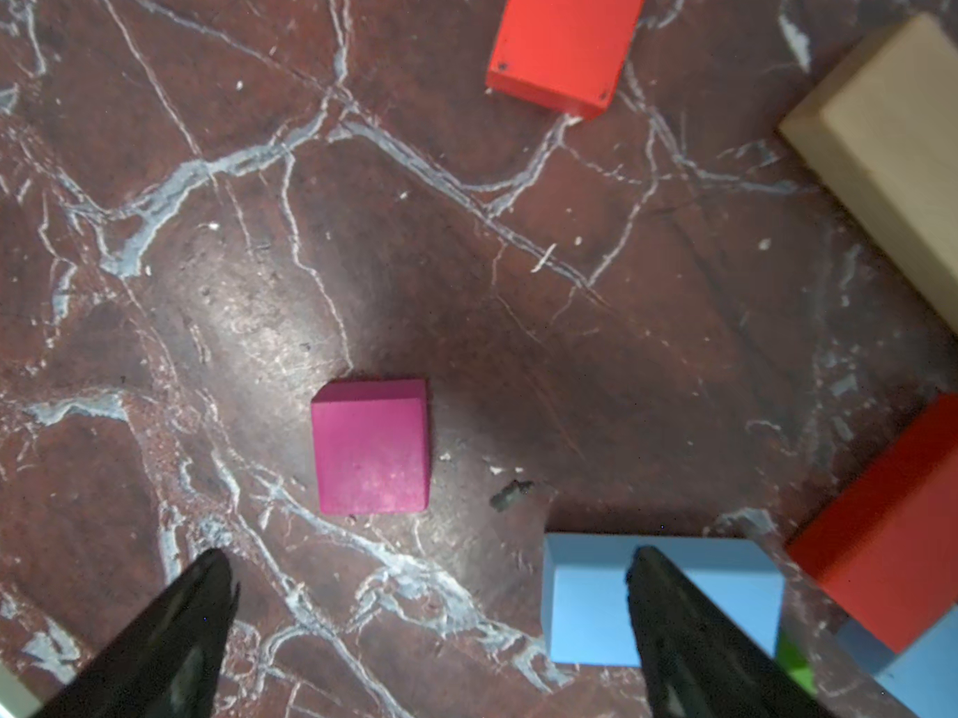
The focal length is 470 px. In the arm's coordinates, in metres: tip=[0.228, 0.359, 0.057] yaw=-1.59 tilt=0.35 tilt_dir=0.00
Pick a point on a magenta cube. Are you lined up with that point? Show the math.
Magenta cube: at (370, 416)
Going straight down, the gripper lands at: (430, 492)
Offset right in the picture ≈ -0.016 m
Offset up in the picture ≈ 0.020 m
Picture right, in the arm's axes = (cos(yaw), sin(yaw)) = (cos(-1.59), sin(-1.59)) = (-0.019, -1.000)
Picture up, in the arm's axes = (-sin(yaw), cos(yaw)) = (1.000, -0.019)
Move = offset right · picture right + offset up · picture up = -0.016 · (-0.019, -1.000) + 0.020 · (1.000, -0.019) = (0.020, 0.016) m
Goal = tip + move = (0.228, 0.359) + (0.020, 0.016) = (0.248, 0.375) m
Distance to move = √(0.020² + 0.016²) = 0.026 m
Lined up (within 0.02 m)? 0.026 ≥ 0.02, so no
